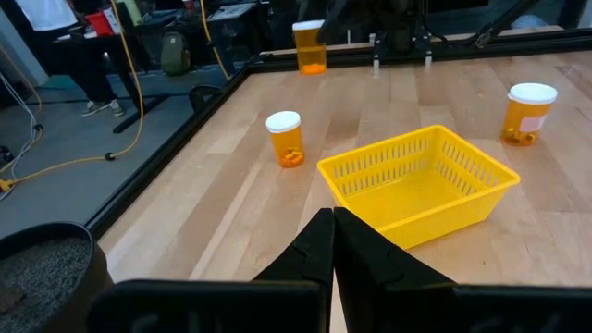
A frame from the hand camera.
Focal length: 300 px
- An instruction says 'move ___ from the white cap at 535,93 to reach the pill bottle at 282,123' in the camera's view. Which word would make it wrong, left or right?
[A] right
[B] left
- A
- If air were blown at the basket at 420,184 from the outside inward toward the photo's middle, which way would the basket at 420,184 be pushed, left or right?
[A] left
[B] right
- A
- To line the pill bottle at 282,123 up vertically with the white cap at 535,93 in the picture, must the pill bottle at 282,123 slide to the right?
[A] yes
[B] no
- A
- Would turning the camera left swing it away from or toward the plant pot at 54,249?
[A] toward
[B] away from
- A
